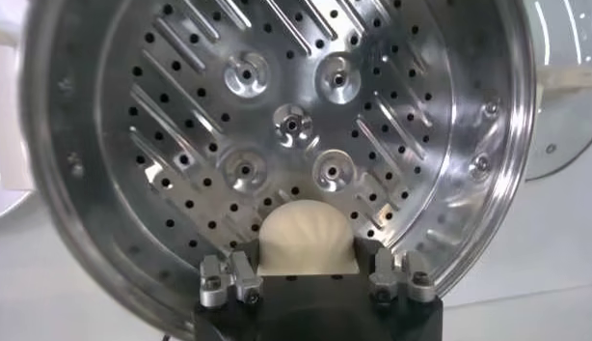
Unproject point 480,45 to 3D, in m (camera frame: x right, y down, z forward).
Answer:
(0.130, -0.088, 0.223)

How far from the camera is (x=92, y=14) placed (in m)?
0.19

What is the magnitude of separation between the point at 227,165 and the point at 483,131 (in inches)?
7.76

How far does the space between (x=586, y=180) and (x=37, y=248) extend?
79.2 cm

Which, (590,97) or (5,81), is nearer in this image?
(5,81)

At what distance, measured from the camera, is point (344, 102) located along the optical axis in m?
0.26

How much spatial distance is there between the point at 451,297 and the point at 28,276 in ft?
1.96

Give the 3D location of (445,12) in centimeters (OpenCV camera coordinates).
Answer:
(11.5, -12.1, 24.3)

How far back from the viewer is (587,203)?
509 mm

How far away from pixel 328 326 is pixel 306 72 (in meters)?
0.18

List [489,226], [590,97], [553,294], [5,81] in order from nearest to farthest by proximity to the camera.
[5,81]
[489,226]
[590,97]
[553,294]

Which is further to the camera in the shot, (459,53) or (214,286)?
(459,53)

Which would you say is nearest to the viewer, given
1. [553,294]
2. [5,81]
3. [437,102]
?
[5,81]

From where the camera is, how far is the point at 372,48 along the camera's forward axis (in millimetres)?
253

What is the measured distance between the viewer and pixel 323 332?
0.425 feet

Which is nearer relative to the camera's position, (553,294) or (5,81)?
(5,81)

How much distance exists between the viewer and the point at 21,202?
34.4 centimetres

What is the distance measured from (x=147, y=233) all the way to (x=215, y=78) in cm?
12.8

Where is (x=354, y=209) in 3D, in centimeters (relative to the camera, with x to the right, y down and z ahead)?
(5.0, 3.3, 27.4)

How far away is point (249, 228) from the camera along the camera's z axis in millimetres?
263

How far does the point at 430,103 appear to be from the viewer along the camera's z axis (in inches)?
10.51

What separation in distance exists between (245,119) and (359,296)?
152 mm

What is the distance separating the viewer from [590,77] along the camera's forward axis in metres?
0.39
